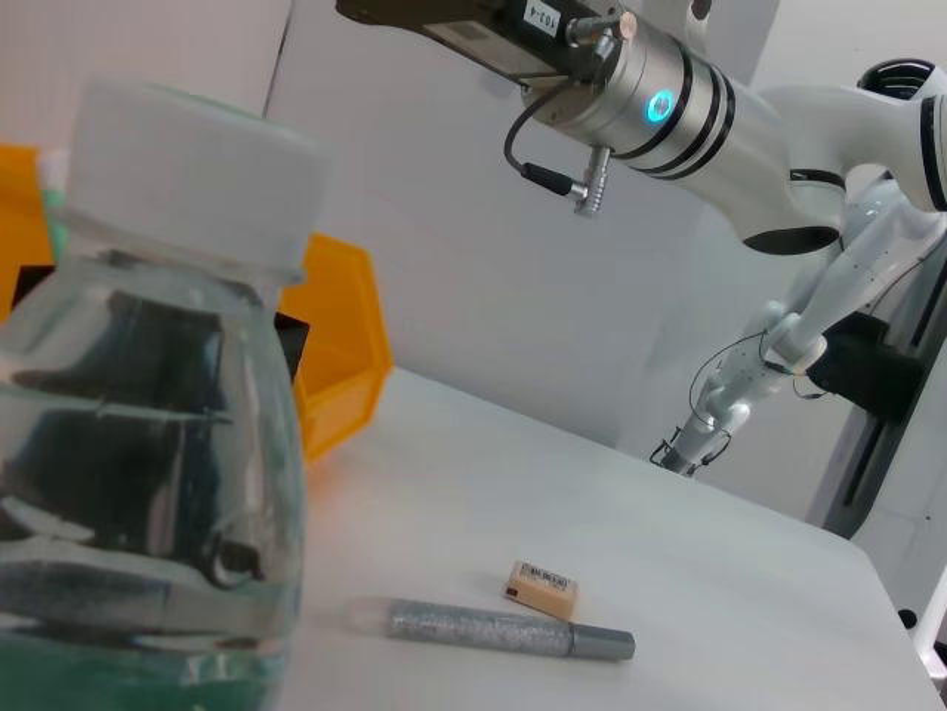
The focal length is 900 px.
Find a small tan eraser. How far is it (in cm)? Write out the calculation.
Location: (537, 588)
Endpoints: (509, 578), (574, 602)
Span in pixels = √((574 − 509)² + (602 − 578)²) = 69 px
Actual span ≈ 3.2 cm
Distance from the camera = focal length × actual span ÷ span in pixels = 900 × 3.2 ÷ 69 = 41.7 cm
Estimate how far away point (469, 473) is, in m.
0.58
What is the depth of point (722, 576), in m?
0.54
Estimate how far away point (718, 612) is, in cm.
48.8
